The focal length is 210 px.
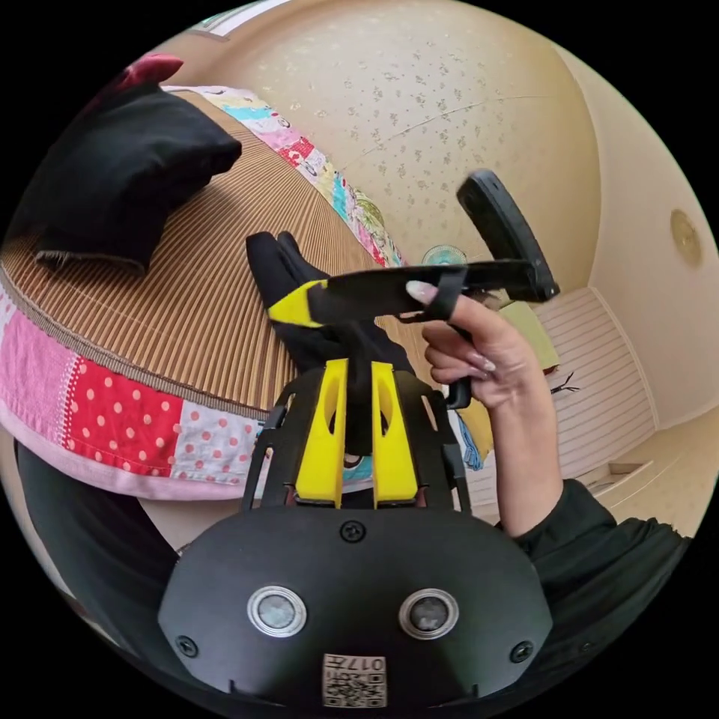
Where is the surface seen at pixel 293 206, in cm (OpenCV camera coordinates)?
(-18.3, -42.4, 44.7)

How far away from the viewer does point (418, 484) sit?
2.51 inches

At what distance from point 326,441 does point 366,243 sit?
3.570 feet

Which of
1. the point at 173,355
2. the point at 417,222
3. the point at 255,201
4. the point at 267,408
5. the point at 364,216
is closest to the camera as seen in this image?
the point at 173,355

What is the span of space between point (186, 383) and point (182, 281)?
118 millimetres

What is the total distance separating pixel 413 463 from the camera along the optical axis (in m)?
0.07

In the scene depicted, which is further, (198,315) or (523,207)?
(523,207)

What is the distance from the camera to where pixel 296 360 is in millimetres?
271

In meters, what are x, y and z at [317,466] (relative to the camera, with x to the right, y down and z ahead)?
(-0.015, 0.035, 0.068)

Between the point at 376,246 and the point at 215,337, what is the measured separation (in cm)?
113.0

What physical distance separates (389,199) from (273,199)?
1.30 metres

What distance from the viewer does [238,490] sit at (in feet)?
0.62

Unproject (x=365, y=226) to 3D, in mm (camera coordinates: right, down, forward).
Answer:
(16, -812, 1071)

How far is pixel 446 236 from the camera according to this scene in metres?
1.56

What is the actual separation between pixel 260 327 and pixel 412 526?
0.886 ft

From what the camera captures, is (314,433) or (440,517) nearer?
(440,517)

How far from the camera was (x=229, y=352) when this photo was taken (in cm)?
20.5

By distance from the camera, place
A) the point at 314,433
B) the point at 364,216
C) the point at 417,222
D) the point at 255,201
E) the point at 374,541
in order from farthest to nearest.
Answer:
the point at 417,222
the point at 364,216
the point at 255,201
the point at 314,433
the point at 374,541

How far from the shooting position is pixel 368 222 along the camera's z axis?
110.7cm

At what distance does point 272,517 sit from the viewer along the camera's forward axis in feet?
0.15

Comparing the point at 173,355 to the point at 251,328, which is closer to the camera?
the point at 173,355

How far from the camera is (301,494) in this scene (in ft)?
0.20

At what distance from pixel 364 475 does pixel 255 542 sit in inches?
14.41
